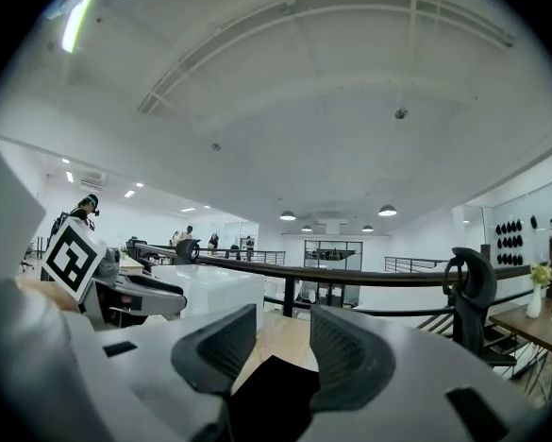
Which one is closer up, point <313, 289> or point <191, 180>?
Closer: point <191, 180>
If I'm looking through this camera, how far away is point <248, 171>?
It's roughly 3.91 m from the lens.
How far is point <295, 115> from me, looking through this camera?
2.33 m, roughly.
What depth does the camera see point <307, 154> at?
It's roughly 3.24 m from the lens.
